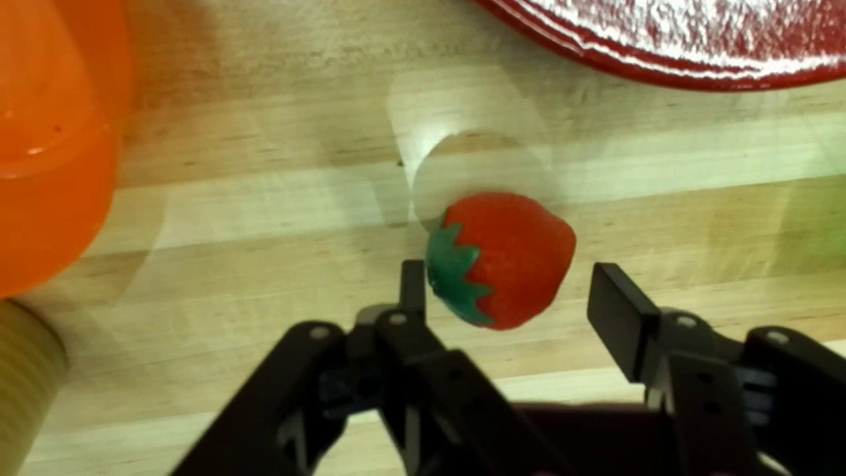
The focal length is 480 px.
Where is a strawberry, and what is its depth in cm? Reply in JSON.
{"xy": [502, 260], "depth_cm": 14.5}
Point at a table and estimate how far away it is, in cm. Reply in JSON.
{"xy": [264, 277], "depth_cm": 18.7}
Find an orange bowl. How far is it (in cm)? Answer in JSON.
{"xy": [59, 227], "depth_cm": 12.9}
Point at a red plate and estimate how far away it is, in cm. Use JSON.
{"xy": [694, 39], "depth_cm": 12.0}
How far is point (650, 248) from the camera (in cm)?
19.4
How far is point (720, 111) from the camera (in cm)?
15.9
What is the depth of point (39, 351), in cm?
18.7
